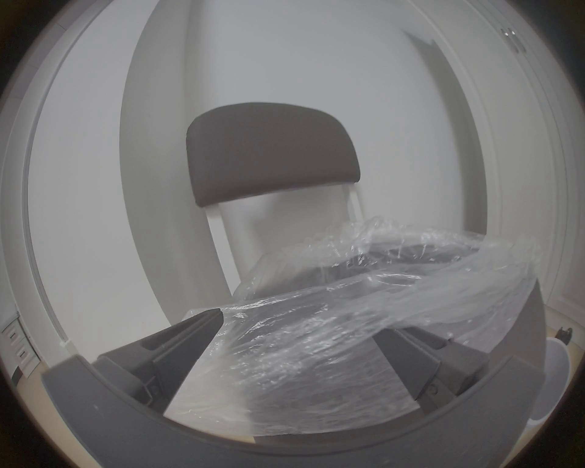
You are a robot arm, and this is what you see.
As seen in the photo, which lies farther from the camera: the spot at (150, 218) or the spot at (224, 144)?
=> It would be the spot at (224, 144).
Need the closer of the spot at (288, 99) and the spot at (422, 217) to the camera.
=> Closer: the spot at (288, 99)
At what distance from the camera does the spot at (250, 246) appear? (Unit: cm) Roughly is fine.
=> That's 46 centimeters.
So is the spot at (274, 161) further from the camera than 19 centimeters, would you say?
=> yes
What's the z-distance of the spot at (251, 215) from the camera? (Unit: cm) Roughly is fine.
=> Maybe 45 centimeters.
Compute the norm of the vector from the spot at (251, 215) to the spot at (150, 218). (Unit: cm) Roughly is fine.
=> 28 centimeters
